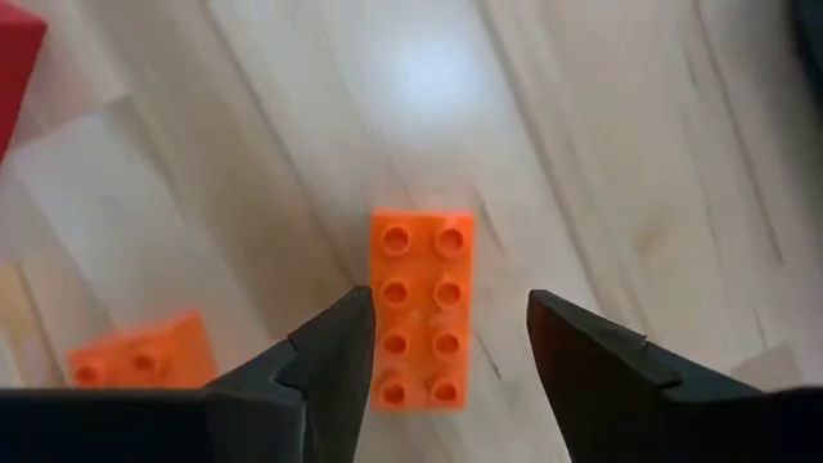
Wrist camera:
what in-plane offset gets the end effector aligned with the orange eight-stud brick at (421, 309) in the wrist cam view 0.4in to the left; 0.3in down
How far off is the orange eight-stud brick at (421, 309) from whoever took this picture? 4.9in
